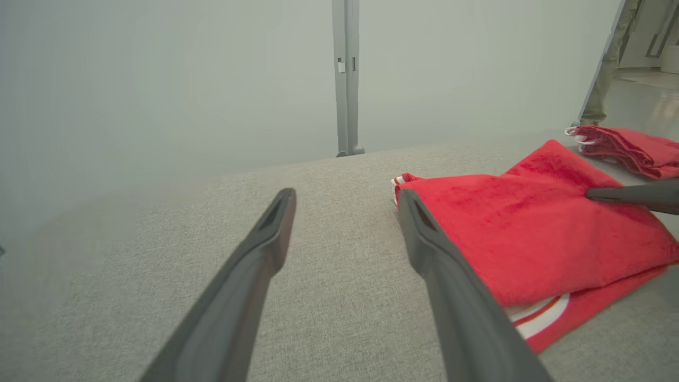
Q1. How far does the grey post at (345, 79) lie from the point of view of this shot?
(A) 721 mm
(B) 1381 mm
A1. A

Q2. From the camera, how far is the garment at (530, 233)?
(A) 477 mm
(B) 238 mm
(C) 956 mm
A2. B

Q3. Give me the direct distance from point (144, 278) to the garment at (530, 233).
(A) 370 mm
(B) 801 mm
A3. A

